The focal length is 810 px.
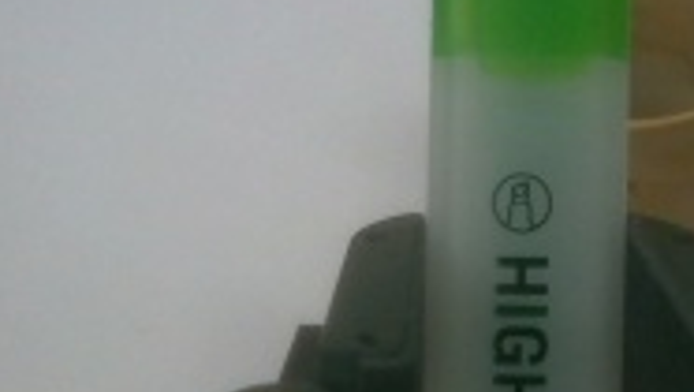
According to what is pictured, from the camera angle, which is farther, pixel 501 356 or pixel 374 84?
pixel 374 84

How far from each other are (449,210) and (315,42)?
8.89 inches

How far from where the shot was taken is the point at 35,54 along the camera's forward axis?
33.4 centimetres

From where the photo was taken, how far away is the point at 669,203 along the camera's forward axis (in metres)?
0.174

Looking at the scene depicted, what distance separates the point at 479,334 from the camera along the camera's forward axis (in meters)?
0.084

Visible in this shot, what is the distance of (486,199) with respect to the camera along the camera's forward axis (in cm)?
8.3

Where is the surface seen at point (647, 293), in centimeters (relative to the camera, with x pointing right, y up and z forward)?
(3.1, -1.0, 8.1)

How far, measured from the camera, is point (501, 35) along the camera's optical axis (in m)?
0.082

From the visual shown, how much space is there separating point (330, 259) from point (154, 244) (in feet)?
0.192

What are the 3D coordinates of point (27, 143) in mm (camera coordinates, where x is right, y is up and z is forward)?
(-112, 18, 306)

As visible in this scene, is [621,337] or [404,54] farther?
[404,54]

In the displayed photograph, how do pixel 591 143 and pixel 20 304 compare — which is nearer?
pixel 591 143

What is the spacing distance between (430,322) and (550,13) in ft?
0.113

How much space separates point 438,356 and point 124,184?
215mm

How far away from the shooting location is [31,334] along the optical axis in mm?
256

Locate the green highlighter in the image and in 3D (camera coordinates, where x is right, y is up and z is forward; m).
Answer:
(535, 203), at (0.020, -0.001, 0.082)

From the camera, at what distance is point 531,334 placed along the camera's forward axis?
0.083m

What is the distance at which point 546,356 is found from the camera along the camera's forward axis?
0.082 metres
